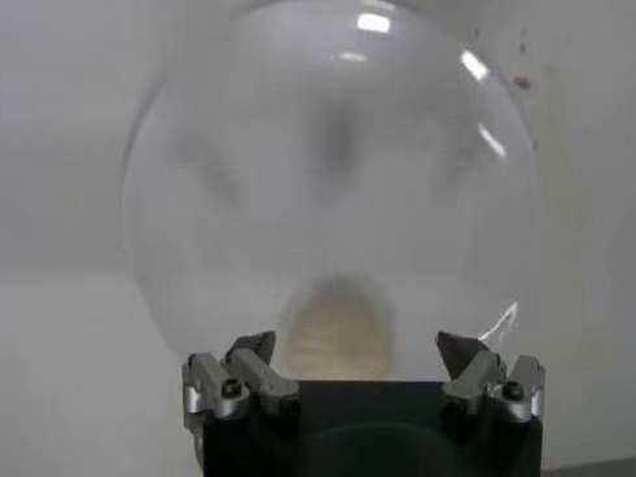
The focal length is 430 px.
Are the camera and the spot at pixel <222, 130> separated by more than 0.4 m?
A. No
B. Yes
A.
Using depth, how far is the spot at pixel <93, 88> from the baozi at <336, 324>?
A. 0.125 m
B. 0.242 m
B.
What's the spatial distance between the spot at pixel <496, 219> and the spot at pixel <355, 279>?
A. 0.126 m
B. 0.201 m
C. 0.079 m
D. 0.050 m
A.
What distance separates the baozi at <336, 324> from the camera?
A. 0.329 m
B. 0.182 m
A.
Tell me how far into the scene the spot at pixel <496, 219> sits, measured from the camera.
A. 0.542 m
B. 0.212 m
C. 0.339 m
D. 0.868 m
C.
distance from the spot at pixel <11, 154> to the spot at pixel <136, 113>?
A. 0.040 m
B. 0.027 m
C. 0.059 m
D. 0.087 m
D.
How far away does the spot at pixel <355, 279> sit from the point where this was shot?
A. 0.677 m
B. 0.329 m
B.
